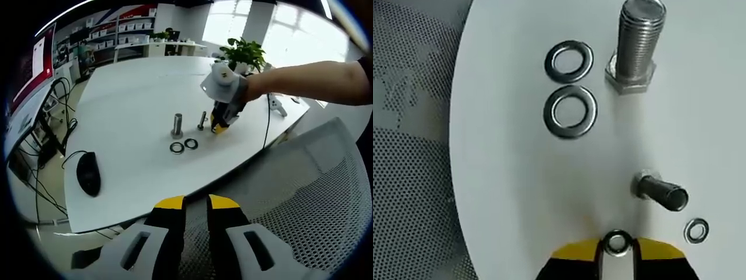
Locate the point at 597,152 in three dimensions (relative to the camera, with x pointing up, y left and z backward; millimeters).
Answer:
(-8, -24, -126)

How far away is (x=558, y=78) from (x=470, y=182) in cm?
10.4

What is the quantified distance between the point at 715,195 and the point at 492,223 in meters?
0.165

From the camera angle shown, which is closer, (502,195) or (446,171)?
(502,195)

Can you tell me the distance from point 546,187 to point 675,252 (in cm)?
8.9

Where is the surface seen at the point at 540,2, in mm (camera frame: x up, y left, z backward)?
(130, 26, -158)

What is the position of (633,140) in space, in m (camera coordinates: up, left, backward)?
(0.000, -0.047, -0.121)

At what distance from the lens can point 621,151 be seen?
0.400ft

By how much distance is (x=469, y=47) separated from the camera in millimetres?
171

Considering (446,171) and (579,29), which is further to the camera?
(446,171)

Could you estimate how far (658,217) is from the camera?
110mm

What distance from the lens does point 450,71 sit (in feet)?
0.638

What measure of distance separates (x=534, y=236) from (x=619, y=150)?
83 mm

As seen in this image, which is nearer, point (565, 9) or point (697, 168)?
point (697, 168)

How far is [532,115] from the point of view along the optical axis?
5.54 inches

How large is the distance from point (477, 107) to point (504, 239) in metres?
0.105

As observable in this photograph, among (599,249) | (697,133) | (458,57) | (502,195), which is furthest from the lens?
(458,57)

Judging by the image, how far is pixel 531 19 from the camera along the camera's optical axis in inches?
6.15

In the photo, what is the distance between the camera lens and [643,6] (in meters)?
0.062

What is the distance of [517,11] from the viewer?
162 mm

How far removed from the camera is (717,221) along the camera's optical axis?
98 millimetres

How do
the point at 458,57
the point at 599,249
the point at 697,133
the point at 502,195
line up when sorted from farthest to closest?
the point at 458,57 > the point at 502,195 > the point at 697,133 > the point at 599,249

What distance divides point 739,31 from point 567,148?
192mm
